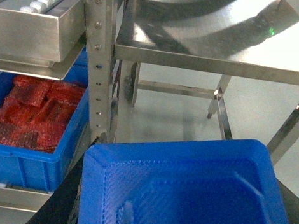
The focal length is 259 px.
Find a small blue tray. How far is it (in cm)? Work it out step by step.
Pixel: (188, 201)
Edges: (81, 188), (279, 188)
Size in pixels = 279 − 81 = 198 px
True size ≈ 4.8 cm
Depth = focal length × true size ÷ size in pixels = 259 × 4.8 ÷ 198 = 6.3 cm
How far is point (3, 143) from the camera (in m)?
0.740
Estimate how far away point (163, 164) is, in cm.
6.3
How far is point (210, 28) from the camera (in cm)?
69.0
